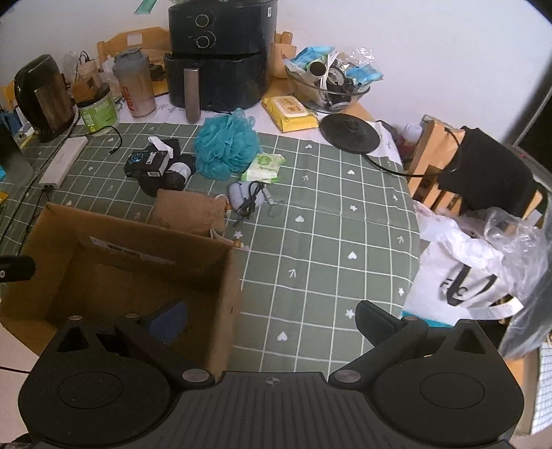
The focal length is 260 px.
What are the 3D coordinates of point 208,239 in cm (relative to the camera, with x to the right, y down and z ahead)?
(-5.8, -0.1, 22.7)

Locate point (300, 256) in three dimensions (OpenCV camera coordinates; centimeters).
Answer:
(4.4, 2.5, 41.3)

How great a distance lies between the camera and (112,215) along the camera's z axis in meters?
0.422

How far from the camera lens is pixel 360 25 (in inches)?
22.60

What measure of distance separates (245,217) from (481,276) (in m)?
0.587

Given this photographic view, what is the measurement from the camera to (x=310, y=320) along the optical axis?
0.365 m

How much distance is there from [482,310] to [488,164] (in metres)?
0.418

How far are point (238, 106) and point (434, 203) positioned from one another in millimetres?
574

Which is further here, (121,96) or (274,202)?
(121,96)

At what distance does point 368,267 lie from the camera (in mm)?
412

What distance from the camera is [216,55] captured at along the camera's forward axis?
46.5 cm

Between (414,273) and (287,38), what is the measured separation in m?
0.772

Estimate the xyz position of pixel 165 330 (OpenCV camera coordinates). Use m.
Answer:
(-0.046, 0.038, 0.100)

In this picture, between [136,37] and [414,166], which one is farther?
[136,37]

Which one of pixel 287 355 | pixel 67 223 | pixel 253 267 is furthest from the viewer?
pixel 253 267

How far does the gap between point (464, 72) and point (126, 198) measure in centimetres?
109.2

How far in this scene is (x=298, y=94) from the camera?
602 millimetres

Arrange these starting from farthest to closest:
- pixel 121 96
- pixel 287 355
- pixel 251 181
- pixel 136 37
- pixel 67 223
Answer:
1. pixel 136 37
2. pixel 121 96
3. pixel 251 181
4. pixel 287 355
5. pixel 67 223

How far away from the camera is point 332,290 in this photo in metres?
0.389

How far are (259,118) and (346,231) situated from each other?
1.168 ft

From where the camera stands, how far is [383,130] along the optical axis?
0.606 metres

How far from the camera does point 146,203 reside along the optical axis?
0.439 m

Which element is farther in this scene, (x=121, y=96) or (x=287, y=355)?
(x=121, y=96)
